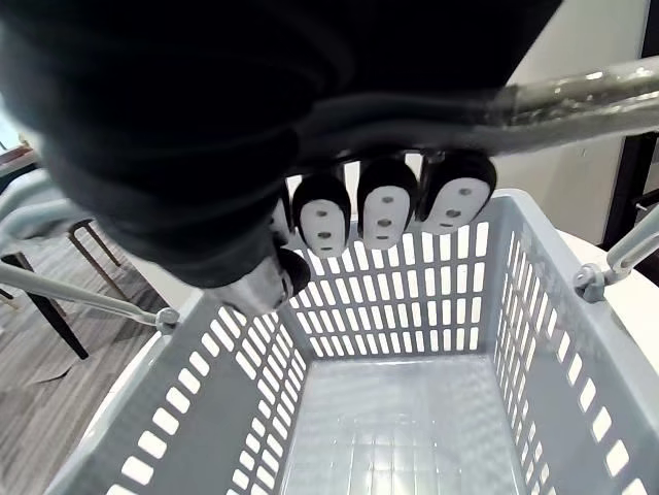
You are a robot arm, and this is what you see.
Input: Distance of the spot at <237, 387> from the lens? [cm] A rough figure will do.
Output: 25 cm
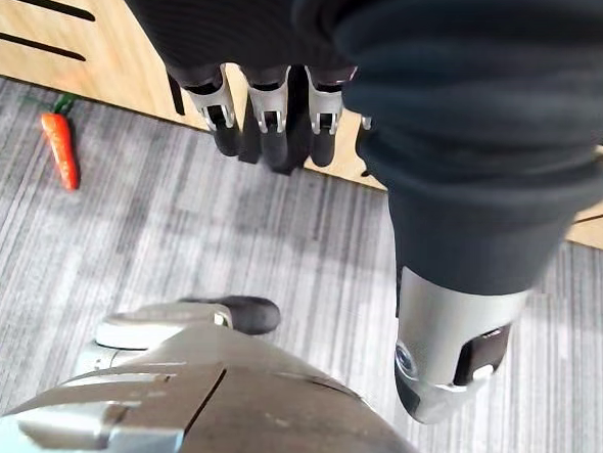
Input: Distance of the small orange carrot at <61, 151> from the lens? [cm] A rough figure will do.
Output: 60 cm
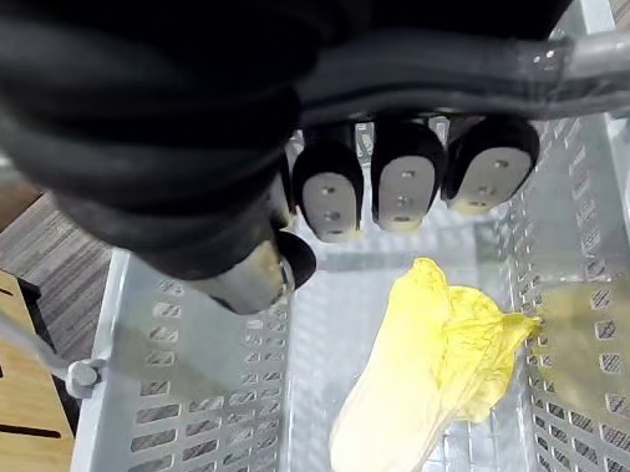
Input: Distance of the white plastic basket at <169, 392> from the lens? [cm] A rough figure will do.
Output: 21 cm
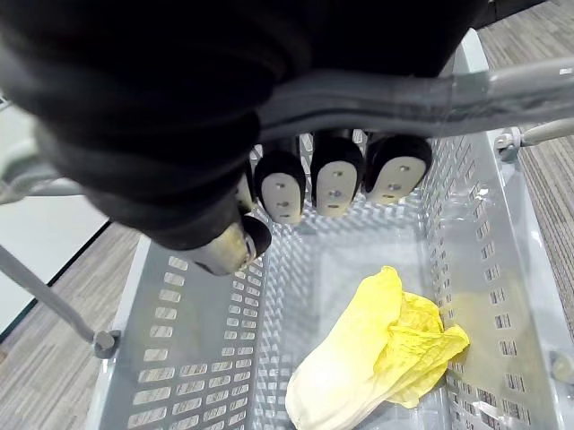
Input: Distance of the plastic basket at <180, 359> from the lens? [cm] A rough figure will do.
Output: 22 cm
